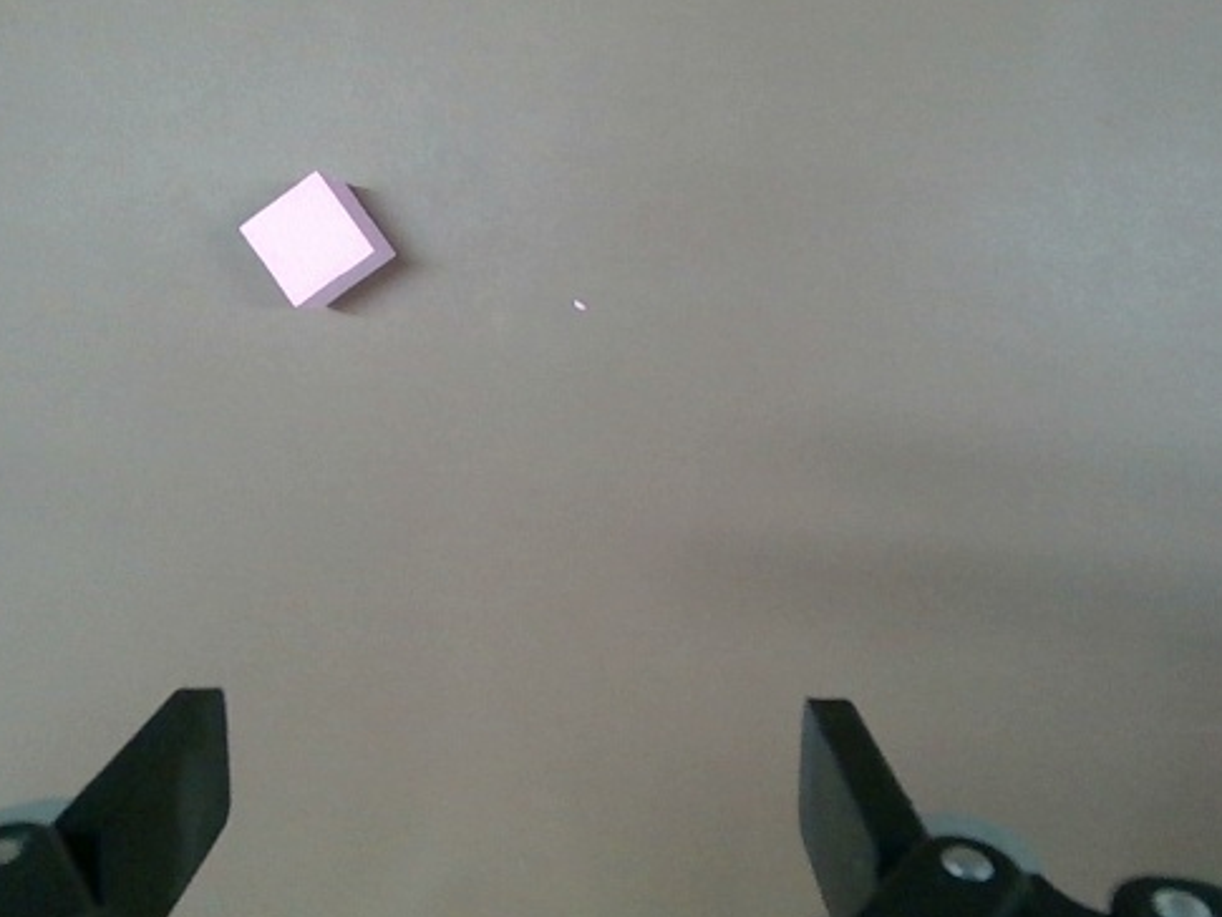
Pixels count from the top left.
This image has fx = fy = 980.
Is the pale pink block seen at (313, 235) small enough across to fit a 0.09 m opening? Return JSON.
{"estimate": true}
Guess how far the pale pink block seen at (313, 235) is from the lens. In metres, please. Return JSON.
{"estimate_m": 0.596}
